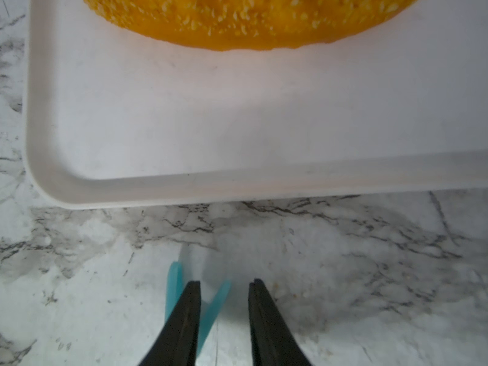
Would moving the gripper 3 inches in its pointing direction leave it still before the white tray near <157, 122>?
No
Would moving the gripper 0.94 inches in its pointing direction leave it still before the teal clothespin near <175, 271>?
No
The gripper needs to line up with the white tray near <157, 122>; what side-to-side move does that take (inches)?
Left by 1.5 inches
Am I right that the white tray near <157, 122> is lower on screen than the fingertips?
No
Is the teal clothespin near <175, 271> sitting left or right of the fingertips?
Left
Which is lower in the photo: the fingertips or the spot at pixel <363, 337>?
The spot at pixel <363, 337>
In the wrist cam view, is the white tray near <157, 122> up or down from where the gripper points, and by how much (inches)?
Up by 2.5 inches
